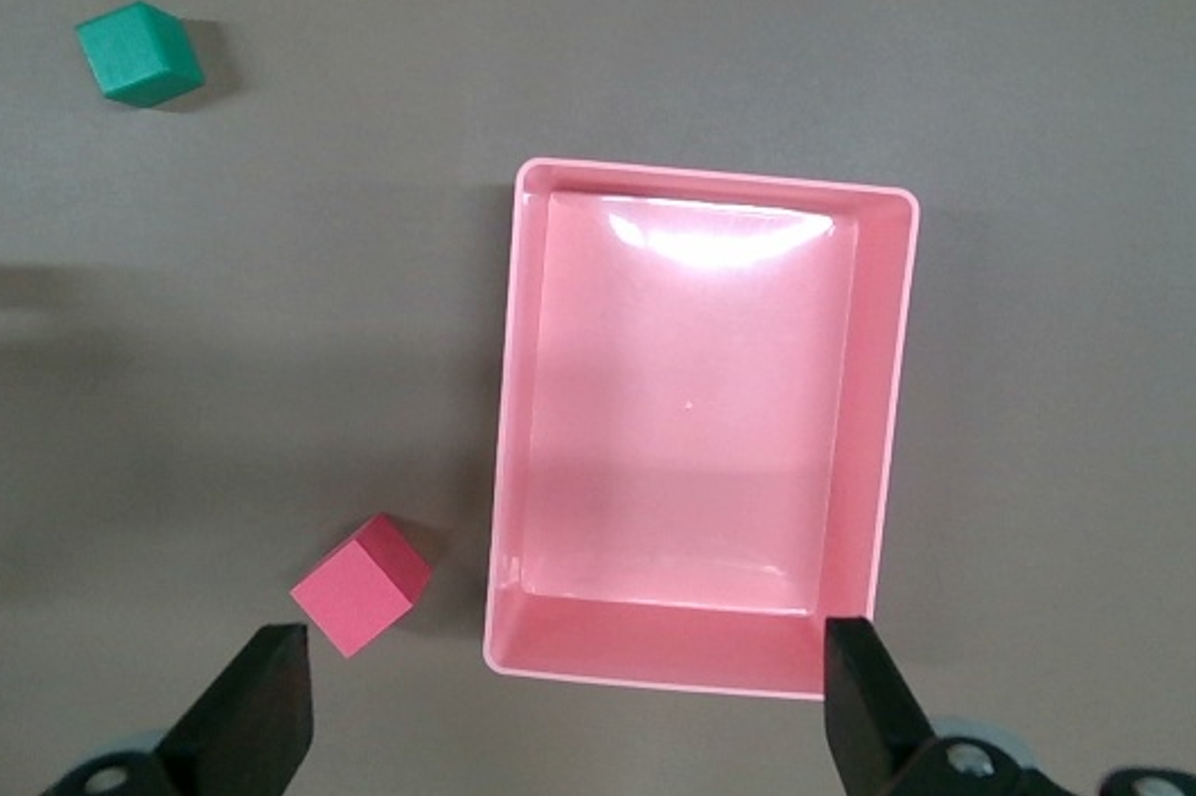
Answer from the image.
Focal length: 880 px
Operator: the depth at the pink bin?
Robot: 0.618 m.
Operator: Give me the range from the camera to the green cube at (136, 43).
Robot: 0.561 m.
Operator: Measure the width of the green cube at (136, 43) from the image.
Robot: 0.063 m.
